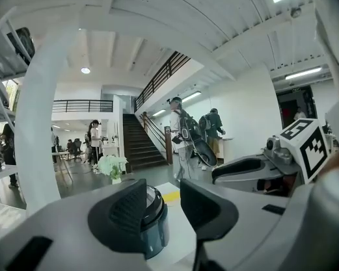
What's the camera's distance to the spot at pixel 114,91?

Roughly 20.0 feet

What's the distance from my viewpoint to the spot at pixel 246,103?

Roughly 7.4 feet

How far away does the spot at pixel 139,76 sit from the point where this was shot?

Roughly 20.9 feet

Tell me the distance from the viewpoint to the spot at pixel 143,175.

Roughly 7.7 feet

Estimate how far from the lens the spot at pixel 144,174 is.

Roughly 7.8 feet

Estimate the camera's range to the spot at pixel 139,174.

Roughly 8.0 feet

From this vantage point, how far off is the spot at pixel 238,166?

Roughly 0.5 feet

